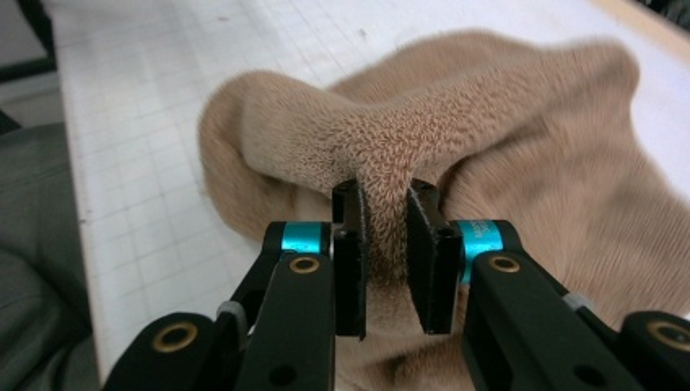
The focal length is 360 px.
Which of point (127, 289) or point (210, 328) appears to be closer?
point (210, 328)

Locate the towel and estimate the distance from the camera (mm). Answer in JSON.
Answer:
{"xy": [489, 163], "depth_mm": 153}

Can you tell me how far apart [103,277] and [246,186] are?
0.108 metres

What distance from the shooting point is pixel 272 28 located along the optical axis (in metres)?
0.336

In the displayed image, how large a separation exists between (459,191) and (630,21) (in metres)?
0.364

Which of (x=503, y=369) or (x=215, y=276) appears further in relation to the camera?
(x=215, y=276)

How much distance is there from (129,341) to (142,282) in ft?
0.106

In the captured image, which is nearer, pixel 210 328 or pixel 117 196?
pixel 210 328

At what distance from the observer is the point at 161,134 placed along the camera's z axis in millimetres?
265

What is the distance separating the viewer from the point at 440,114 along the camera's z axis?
0.128 m

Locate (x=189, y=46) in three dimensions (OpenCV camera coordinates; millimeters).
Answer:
(-141, -135, 320)

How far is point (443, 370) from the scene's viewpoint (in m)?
0.128

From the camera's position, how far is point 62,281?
31.4 cm

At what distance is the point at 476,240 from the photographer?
3.16 inches

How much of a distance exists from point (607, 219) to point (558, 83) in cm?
8.4

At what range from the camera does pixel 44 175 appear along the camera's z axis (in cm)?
34.1

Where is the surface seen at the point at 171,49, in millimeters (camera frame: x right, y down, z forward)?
(-156, -131, 317)

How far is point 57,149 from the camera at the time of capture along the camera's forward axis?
0.355 meters
